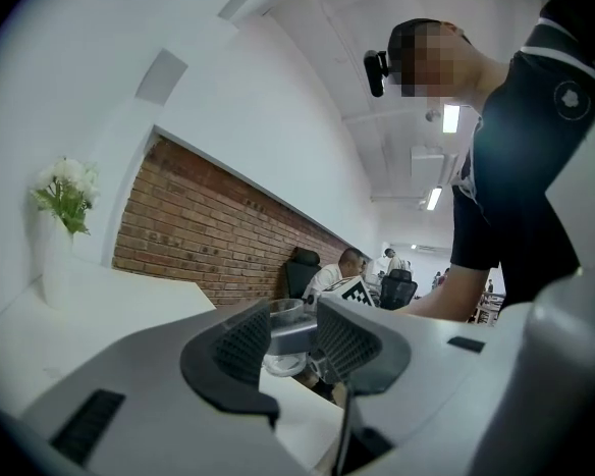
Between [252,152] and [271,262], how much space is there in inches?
35.58

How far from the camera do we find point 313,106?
1.29 m

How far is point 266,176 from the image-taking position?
1004 mm

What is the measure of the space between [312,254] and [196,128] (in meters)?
1.42

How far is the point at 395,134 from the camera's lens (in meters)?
1.95

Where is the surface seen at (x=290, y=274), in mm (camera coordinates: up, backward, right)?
(-335, -1387, -60)

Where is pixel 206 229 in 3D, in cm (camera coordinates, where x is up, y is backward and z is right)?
(4.5, -86.2, -56.0)

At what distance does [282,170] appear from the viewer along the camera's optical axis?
1.11 meters

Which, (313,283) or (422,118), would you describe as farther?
(422,118)

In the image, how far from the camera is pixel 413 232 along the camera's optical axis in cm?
405.6

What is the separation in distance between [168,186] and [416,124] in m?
3.02

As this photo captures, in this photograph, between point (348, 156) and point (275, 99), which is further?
point (348, 156)

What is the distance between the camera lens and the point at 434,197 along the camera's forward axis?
2572mm

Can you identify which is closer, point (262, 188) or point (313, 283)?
point (262, 188)

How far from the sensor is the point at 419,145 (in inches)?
77.17

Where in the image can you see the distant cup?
[279, 314]

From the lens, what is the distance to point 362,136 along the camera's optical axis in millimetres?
2052

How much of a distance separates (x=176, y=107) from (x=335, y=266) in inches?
56.82
